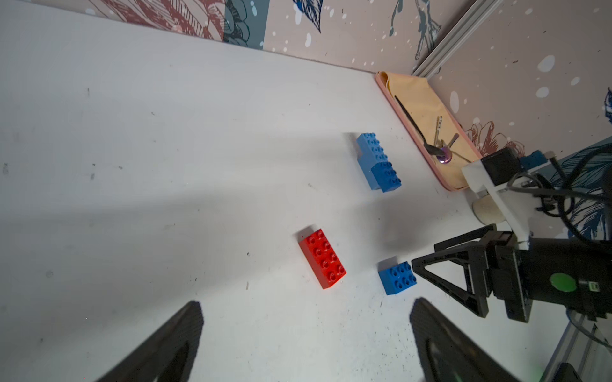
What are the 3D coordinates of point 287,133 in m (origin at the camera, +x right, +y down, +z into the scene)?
(-0.031, -0.088, 0.380)

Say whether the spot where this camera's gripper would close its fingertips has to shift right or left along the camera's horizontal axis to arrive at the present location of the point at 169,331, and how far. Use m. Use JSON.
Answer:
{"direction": "left", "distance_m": 0.048}

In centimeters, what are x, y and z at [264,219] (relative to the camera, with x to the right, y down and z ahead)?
(-5.4, 4.1, 28.9)

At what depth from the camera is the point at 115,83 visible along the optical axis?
0.29m

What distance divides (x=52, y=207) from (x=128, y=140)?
0.314ft

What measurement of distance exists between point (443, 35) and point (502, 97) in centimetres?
27.2

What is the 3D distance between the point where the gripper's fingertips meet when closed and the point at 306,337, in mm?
185

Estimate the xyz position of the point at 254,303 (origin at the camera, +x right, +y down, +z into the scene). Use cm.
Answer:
(-5.6, 12.2, 23.9)

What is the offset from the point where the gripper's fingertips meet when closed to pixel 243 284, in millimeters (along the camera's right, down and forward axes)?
(-69, 53, 147)

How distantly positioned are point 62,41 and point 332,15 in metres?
0.50

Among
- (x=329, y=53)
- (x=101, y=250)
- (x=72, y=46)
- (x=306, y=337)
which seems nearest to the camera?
(x=101, y=250)

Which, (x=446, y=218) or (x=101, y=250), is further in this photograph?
(x=446, y=218)

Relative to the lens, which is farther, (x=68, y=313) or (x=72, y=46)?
(x=72, y=46)

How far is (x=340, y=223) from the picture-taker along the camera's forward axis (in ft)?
1.11

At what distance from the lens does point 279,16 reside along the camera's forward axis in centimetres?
47.1

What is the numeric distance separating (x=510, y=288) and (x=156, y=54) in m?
0.53

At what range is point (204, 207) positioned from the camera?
26.4 centimetres

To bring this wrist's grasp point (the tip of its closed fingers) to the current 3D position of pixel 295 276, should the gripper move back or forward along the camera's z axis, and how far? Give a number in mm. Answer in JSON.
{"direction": "forward", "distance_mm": 176}

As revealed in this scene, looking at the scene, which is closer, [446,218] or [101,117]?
[101,117]

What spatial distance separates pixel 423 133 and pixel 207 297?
60.7 cm

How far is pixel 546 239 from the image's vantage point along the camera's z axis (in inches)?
8.12

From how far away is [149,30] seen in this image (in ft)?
1.17

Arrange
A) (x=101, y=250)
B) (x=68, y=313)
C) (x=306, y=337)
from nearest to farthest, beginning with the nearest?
(x=68, y=313), (x=101, y=250), (x=306, y=337)

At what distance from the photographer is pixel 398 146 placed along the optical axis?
0.51 m

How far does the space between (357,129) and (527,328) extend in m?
0.48

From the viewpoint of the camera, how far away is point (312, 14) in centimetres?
49.5

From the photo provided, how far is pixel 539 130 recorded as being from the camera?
54.7 centimetres
